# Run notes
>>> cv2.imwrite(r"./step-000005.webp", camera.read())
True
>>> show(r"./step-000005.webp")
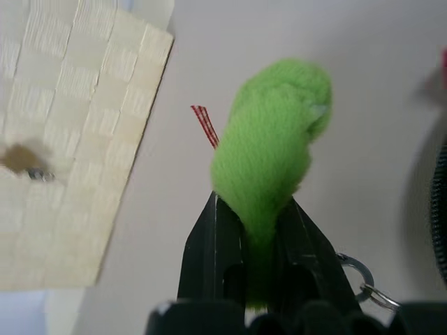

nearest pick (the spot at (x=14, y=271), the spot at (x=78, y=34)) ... spot at (x=78, y=34)
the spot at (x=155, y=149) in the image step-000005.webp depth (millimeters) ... 299
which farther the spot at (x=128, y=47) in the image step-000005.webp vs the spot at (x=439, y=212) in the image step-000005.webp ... spot at (x=128, y=47) in the image step-000005.webp
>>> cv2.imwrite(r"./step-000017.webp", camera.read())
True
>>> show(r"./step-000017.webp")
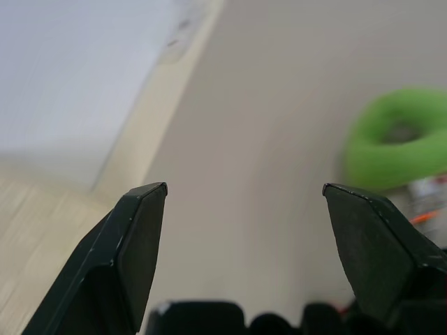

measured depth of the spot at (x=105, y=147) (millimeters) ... 571
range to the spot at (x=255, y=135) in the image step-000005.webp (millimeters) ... 66
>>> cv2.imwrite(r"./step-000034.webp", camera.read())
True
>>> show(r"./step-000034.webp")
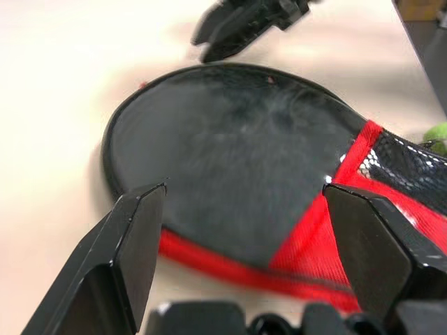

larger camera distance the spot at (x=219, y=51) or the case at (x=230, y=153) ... spot at (x=219, y=51)
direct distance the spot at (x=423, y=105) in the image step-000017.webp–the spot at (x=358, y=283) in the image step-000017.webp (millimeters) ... 147
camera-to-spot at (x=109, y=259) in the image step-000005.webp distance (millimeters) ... 357
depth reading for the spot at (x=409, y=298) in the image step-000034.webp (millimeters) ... 61
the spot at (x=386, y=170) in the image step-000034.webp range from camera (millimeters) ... 159
